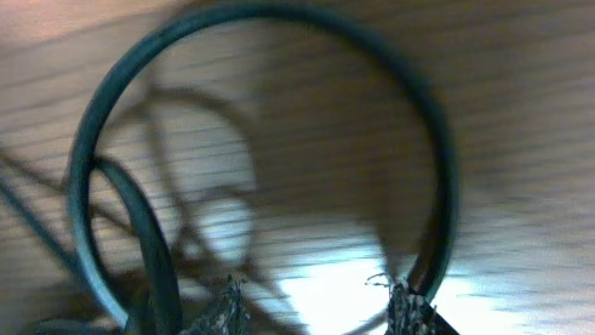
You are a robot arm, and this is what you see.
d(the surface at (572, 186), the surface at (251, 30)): 8.5 centimeters.
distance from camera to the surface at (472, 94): 9.0 centimeters.
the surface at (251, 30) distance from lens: 9.7 centimeters.
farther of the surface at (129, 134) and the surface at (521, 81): The surface at (129, 134).
